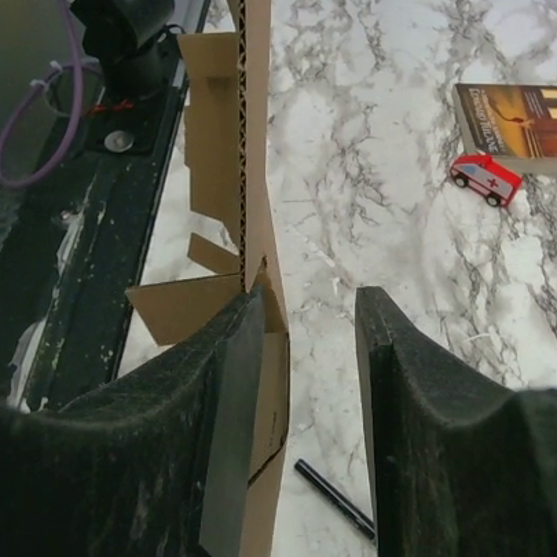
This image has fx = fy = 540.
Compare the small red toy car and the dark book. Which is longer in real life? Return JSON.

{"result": "dark book"}

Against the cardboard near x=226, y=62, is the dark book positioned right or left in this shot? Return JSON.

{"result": "right"}

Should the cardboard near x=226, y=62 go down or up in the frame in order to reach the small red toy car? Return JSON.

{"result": "down"}

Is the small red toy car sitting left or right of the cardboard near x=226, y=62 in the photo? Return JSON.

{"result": "right"}

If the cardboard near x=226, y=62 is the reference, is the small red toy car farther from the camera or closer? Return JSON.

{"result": "farther"}

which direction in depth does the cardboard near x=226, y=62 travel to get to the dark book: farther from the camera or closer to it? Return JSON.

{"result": "farther"}

